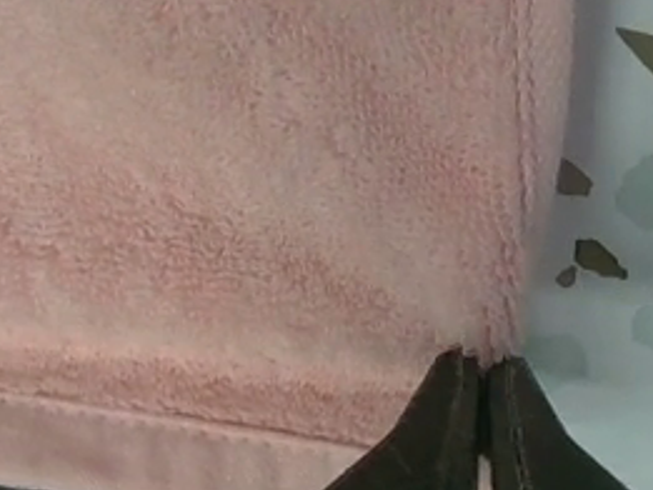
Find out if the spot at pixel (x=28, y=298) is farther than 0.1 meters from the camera yes
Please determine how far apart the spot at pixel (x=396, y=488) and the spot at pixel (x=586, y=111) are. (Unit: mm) 64 millimeters
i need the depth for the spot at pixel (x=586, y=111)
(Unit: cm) 13.2 centimeters
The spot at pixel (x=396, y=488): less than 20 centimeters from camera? yes
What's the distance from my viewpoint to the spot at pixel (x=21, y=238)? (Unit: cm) 17.2 centimeters
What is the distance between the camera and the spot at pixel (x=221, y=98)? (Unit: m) 0.142 meters
